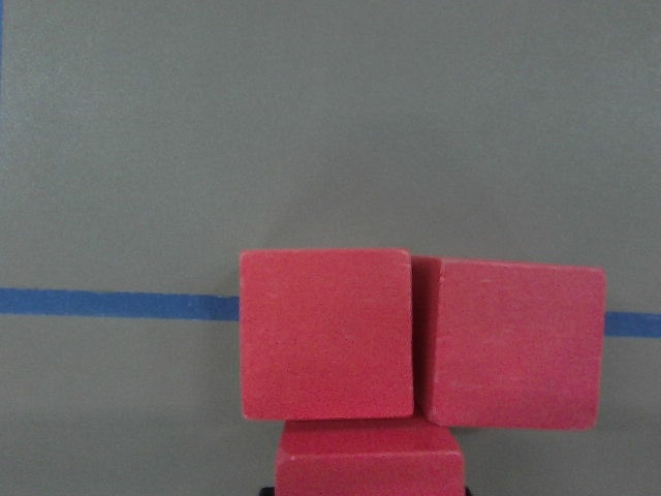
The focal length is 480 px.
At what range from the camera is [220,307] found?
188 mm

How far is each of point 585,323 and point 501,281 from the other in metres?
0.03

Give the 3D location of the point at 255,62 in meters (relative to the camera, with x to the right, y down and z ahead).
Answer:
(-0.029, -0.074, 0.188)

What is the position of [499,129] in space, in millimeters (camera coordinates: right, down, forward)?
(68, -48, 193)

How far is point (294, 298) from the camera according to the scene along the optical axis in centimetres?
14.0

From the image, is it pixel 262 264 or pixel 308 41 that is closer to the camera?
pixel 262 264

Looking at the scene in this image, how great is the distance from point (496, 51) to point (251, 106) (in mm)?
100

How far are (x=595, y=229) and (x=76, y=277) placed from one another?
0.21 metres

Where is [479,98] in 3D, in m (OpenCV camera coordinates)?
(0.060, -0.061, 0.192)

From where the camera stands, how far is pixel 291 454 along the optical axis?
129mm

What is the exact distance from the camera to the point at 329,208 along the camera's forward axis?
190 mm

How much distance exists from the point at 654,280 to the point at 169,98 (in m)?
0.21

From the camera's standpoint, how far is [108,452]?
0.19 metres

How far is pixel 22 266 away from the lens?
0.18 metres

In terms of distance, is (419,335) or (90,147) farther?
(90,147)

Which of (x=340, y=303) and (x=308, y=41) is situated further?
(x=308, y=41)

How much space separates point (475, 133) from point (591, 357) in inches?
3.72

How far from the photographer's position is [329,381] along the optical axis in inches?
5.53

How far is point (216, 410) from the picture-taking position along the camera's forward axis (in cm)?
18.8

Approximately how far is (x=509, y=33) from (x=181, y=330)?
0.18m

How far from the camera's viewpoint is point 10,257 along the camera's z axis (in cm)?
18.4
